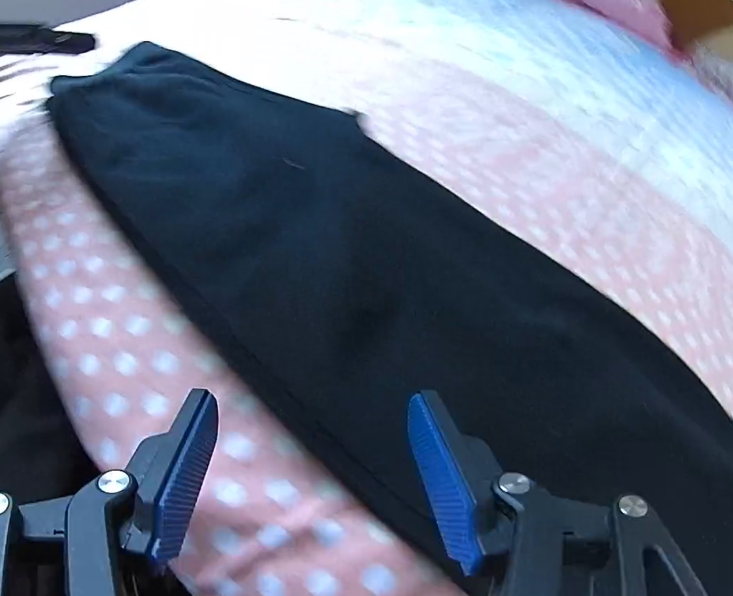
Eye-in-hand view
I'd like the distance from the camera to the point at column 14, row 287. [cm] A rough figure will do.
The point at column 14, row 287 sits 23 cm from the camera.
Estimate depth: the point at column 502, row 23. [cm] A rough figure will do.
The point at column 502, row 23 is at a depth of 60 cm.
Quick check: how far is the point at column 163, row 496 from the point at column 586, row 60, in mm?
distance from the point at column 163, row 496 to the point at column 586, row 60 is roughly 769 mm
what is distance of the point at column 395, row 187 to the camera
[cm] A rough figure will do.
Looking through the camera, the point at column 395, row 187 is about 23 cm away.
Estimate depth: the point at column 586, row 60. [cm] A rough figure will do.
From the lens, the point at column 586, row 60 is about 56 cm away.
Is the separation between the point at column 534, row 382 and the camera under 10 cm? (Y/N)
N
